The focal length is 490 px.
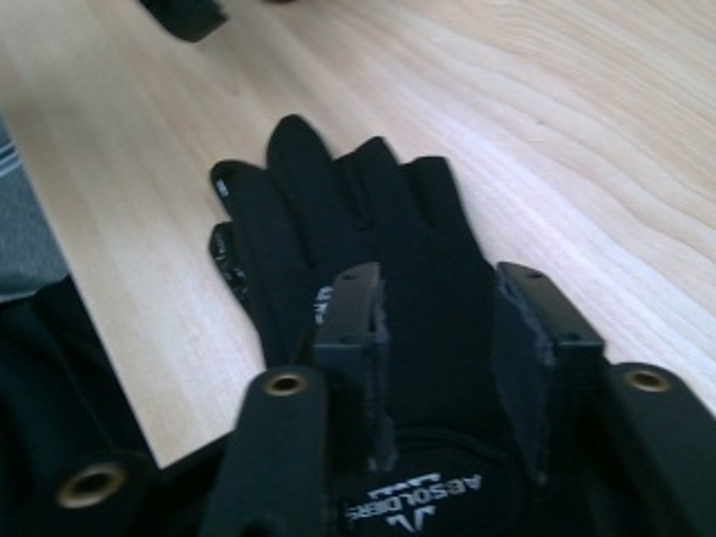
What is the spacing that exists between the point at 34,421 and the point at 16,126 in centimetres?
18.7

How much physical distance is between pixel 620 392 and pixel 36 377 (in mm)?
271

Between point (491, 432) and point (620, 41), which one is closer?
point (491, 432)

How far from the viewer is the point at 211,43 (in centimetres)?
30.9

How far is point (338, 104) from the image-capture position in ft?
0.876

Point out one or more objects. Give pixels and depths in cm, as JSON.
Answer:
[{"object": "top glove", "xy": [372, 211], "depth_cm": 21.9}]

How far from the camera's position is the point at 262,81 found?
0.286 meters

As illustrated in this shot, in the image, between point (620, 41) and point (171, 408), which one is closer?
point (171, 408)

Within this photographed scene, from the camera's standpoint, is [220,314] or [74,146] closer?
[220,314]

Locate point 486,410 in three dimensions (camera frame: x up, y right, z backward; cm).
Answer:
(-5.1, 4.7, -17.2)

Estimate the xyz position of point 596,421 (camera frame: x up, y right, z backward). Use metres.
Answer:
(-0.022, 0.034, -0.067)

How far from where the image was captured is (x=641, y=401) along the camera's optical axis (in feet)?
0.204

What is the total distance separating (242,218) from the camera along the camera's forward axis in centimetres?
22.7

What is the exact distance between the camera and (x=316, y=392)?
67 mm

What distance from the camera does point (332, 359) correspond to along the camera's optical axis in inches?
2.85

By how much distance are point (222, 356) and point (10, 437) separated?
0.343ft

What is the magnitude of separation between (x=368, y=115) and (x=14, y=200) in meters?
1.086

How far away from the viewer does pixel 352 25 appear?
0.291m
